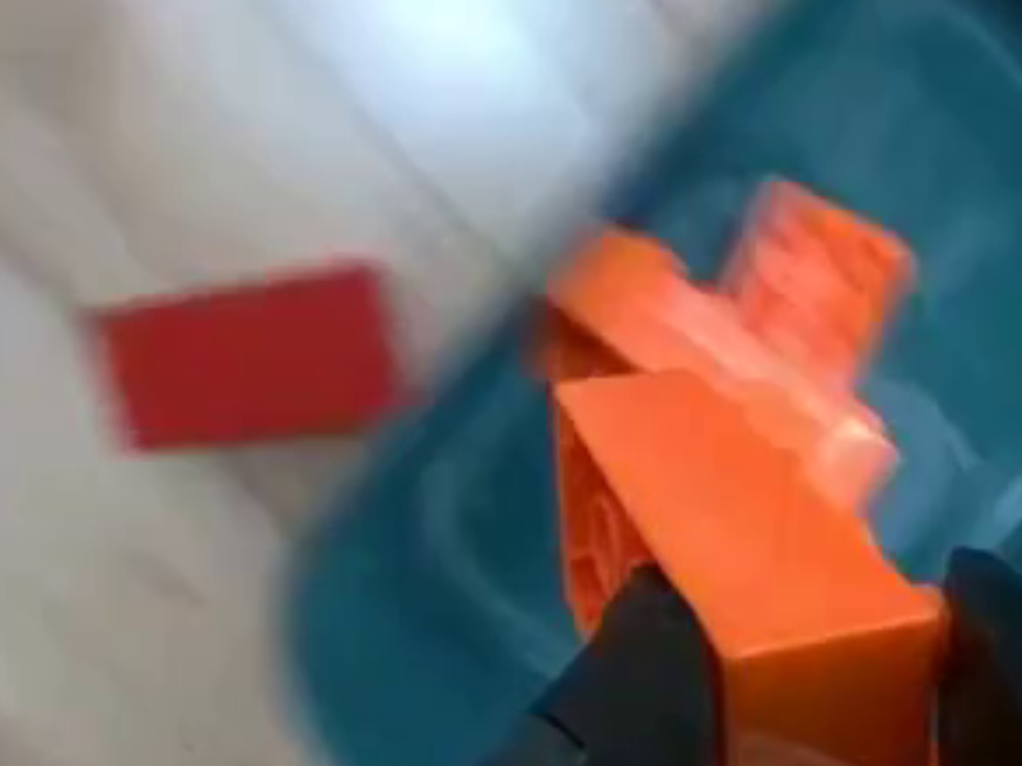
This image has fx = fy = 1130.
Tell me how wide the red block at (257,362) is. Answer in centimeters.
It measures about 3.0 centimeters.
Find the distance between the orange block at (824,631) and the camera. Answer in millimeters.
That's 93 millimeters.
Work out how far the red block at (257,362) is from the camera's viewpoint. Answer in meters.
It's roughly 0.220 meters from the lens.
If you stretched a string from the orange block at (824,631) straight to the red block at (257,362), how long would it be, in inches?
It comes to 6.3 inches.
